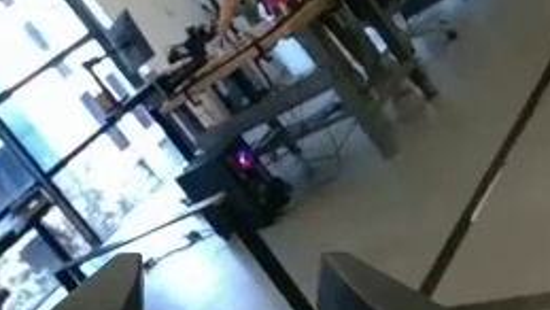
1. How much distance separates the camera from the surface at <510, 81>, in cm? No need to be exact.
358 centimeters.
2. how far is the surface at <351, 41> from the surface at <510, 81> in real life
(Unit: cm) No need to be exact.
84 centimeters.
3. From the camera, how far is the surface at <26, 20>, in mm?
4857 millimeters.
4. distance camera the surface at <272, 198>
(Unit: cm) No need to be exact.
400 centimeters.
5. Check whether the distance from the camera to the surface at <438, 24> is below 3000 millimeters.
No.
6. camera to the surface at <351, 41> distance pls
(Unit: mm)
3901 millimeters.
